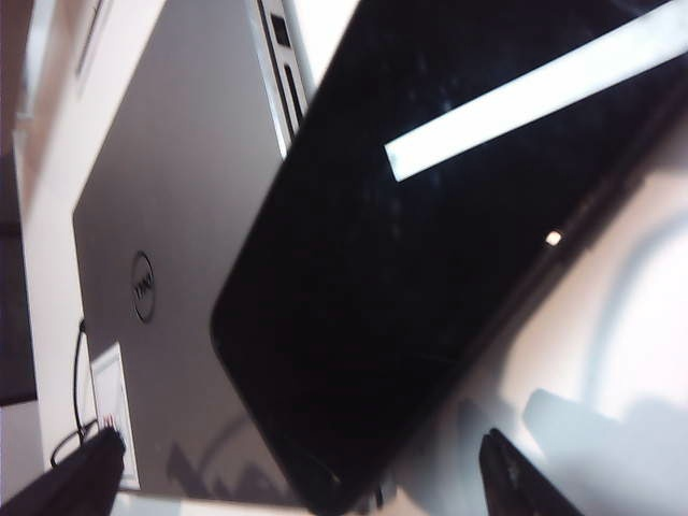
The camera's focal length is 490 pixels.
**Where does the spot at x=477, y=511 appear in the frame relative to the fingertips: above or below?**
Below.

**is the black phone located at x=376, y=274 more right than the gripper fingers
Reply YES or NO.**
YES.

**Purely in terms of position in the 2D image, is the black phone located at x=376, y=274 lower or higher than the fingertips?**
Higher.

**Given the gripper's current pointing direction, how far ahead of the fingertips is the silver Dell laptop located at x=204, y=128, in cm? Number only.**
14.2

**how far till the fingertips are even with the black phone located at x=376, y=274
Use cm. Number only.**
4.0

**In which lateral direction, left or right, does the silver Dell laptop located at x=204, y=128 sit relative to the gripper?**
left

